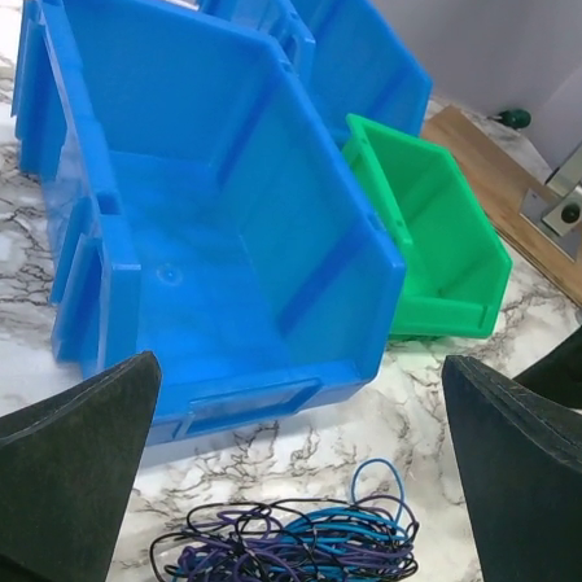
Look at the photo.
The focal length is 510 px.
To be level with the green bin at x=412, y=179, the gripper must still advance 32.9 centimetres.
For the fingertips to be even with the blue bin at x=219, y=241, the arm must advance 18.7 centimetres.
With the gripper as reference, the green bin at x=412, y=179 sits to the right.
